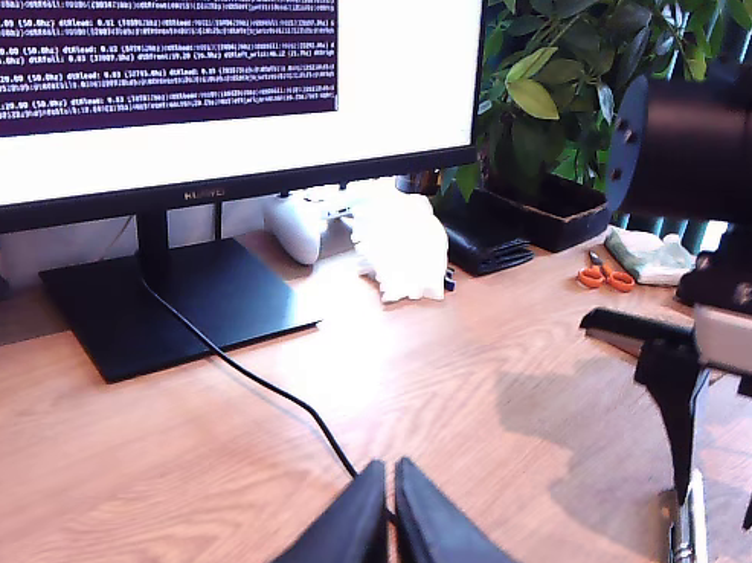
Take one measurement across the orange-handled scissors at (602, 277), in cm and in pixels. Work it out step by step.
True size ≈ 4.5 cm
Edges: (588, 268), (625, 292)
Size in the image = sqrt((625 - 588)^2 + (292 - 268)^2) = 44 px
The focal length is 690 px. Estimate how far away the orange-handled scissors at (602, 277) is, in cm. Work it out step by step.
Depth = focal length * true size / size in the image = 690 * 4.5 / 44 = 70.6 cm
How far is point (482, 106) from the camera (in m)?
0.738
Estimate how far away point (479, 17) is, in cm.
60.2
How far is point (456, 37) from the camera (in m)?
0.595
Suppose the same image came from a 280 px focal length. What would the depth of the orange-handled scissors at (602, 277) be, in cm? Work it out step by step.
Depth = focal length * true size / size in the image = 280 * 4.5 / 44 = 28.6 cm
